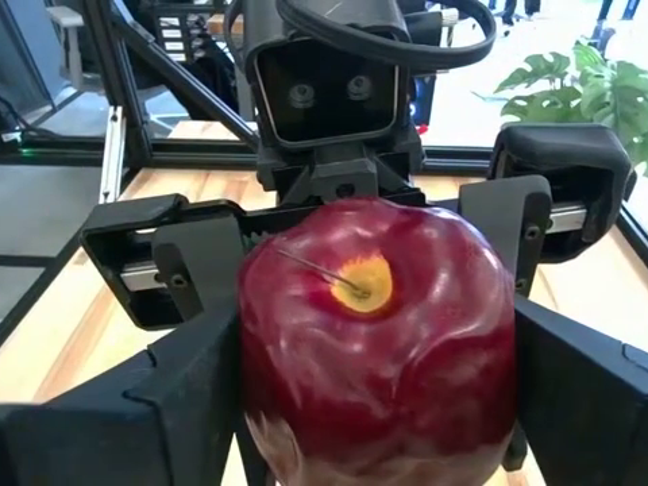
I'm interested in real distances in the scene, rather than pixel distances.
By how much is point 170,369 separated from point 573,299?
20.37 inches

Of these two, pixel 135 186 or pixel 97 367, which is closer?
pixel 97 367

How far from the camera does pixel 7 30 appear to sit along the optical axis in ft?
9.147

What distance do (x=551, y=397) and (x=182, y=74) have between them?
0.670 meters

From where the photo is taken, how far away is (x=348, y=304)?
82 millimetres

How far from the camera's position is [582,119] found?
43.7cm

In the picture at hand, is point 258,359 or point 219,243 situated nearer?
point 258,359

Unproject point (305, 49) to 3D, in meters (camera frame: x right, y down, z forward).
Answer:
(-0.005, -0.057, 0.130)

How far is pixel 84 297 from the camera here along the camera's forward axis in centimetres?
50.5

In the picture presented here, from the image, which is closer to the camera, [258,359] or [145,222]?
[258,359]

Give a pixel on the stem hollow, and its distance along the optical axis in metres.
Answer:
(366, 282), 0.085 metres

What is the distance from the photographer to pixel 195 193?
0.673m

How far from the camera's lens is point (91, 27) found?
608mm

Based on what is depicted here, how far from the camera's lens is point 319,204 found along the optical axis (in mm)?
157

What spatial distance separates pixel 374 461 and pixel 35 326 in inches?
20.07

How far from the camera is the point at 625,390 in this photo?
0.060 metres

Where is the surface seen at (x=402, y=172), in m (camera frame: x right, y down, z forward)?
(0.029, -0.026, 0.158)

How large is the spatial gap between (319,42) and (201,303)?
8.9 centimetres
